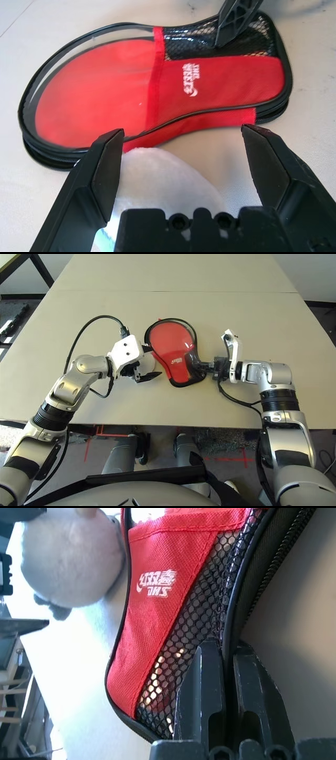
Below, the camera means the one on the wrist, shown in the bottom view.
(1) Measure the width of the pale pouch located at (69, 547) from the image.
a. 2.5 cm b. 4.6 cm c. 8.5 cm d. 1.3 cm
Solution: c
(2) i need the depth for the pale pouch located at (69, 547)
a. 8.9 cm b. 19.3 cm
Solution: b
